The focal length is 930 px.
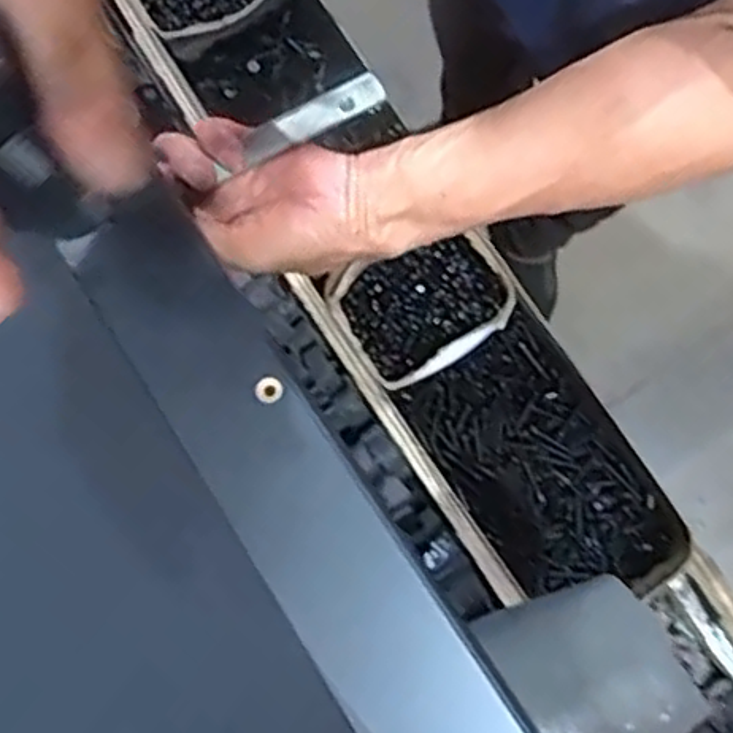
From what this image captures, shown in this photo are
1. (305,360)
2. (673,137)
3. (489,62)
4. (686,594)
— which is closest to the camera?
(673,137)

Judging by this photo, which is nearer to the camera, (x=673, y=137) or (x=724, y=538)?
(x=673, y=137)

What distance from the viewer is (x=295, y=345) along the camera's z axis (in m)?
0.670

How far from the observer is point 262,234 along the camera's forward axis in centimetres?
50.8

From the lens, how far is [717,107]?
404 millimetres

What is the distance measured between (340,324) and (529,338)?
14.6 cm

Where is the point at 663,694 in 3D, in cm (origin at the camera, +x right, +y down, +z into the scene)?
(14.0, 15.3, 44.0)

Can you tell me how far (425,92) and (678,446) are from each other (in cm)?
60.5

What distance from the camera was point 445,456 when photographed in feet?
2.296

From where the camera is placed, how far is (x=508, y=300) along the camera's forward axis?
68.0 centimetres

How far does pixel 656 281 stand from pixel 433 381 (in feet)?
2.432

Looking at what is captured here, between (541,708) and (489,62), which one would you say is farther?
(489,62)

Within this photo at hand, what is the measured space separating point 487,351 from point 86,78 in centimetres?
49.2

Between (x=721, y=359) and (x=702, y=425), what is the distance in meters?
0.102

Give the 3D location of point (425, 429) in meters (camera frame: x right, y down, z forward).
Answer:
(0.045, 0.046, 0.705)

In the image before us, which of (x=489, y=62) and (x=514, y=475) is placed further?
(x=489, y=62)

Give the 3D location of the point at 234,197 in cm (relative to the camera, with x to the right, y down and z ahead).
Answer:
(-7.6, -9.7, 53.6)

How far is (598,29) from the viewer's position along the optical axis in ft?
1.994

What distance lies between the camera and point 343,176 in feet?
1.693

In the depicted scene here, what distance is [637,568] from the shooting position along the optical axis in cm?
68.0

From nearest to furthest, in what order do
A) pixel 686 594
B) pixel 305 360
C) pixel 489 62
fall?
pixel 305 360 < pixel 686 594 < pixel 489 62

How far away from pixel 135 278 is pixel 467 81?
35.96 inches

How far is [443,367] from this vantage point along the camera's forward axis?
0.683 metres
